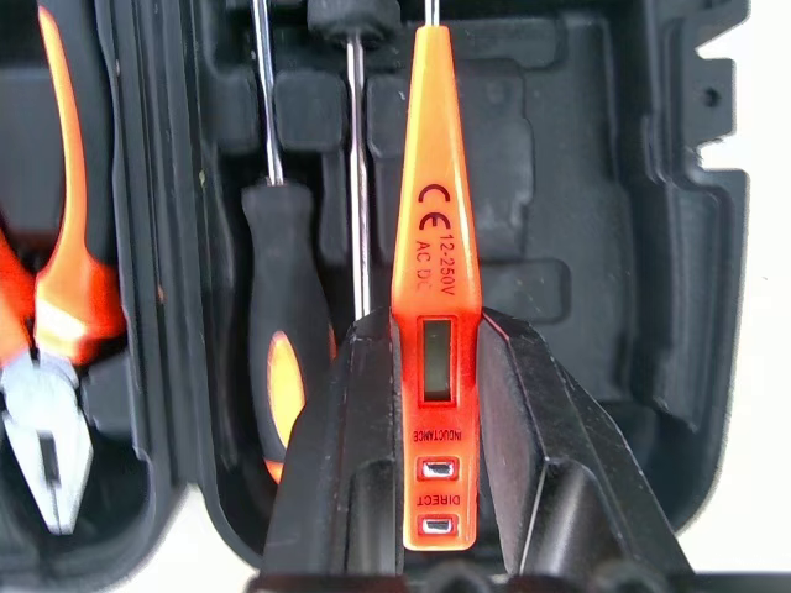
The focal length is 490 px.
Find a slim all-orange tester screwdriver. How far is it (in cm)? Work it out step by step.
Pixel: (438, 302)
Edges: (394, 275), (478, 275)
Apparent size = 478 - 394 = 84 px
Actual size: about 1.6 cm
Distance = focal length * actual size / apparent size = 490 * 1.6 / 84 = 9.3 cm
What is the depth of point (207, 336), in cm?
11.9
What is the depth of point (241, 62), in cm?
12.4
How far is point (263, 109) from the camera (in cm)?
12.2
